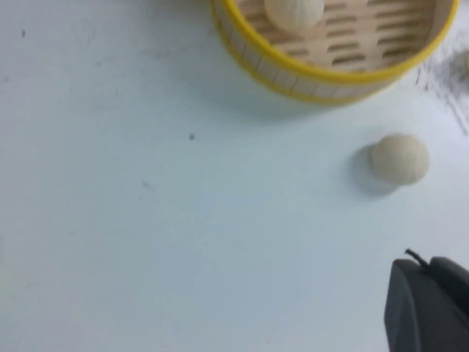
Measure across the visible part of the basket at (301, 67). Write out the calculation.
Physical size ≈ 18.0 cm
Edge pixels: (229, 51), (432, 51)
Size in pixels = 432 - 229 = 203 px
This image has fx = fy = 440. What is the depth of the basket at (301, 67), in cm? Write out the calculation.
Depth = focal length × physical size / size in pixels = 440 × 18.0 / 203 = 39.0 cm
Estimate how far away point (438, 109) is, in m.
0.450
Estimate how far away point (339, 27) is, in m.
0.418
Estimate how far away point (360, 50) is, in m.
0.418
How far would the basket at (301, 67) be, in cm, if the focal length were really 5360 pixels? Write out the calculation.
Depth = focal length × physical size / size in pixels = 5360 × 18.0 / 203 = 475.3 cm
